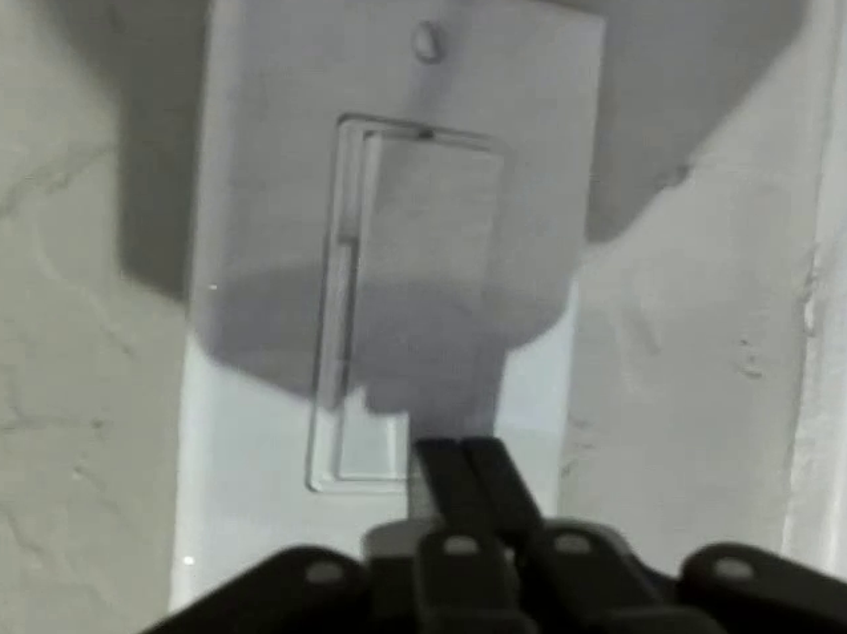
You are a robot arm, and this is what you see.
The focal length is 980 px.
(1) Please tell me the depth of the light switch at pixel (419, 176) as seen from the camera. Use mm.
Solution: 181 millimeters
